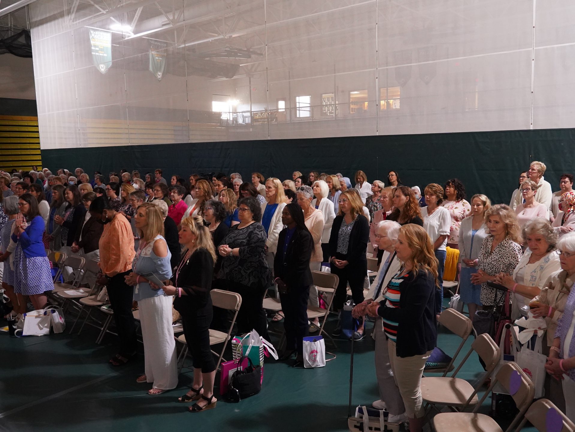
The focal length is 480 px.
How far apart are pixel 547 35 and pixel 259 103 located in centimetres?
751

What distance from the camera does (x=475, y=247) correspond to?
468cm

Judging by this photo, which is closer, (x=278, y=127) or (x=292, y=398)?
(x=292, y=398)

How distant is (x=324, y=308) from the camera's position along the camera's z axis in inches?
212

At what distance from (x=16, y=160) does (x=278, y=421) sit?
24857mm

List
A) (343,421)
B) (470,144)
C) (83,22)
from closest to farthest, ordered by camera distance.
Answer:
(343,421), (470,144), (83,22)

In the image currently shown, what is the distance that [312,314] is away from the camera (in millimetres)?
4997

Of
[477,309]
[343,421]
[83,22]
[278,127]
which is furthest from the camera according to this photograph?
[83,22]

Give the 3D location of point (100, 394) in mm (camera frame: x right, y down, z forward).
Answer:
(-1692, 1613, 4394)

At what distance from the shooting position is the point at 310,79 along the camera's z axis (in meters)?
12.1

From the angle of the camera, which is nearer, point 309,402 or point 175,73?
point 309,402

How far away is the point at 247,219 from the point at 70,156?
18677mm

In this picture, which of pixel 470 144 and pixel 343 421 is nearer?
pixel 343 421

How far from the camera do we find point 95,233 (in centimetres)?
666

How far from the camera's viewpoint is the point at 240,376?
4.13 metres

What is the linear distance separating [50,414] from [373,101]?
900cm

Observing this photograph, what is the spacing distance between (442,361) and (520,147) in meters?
6.36

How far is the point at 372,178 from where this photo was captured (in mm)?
11044

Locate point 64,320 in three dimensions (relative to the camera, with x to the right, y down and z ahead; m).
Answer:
(-2.83, 1.33, 6.19)

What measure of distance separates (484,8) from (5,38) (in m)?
21.7

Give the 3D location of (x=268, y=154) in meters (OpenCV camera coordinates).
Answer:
(-0.52, -1.72, 13.35)

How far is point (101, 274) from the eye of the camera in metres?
5.01

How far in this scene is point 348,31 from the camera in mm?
11168
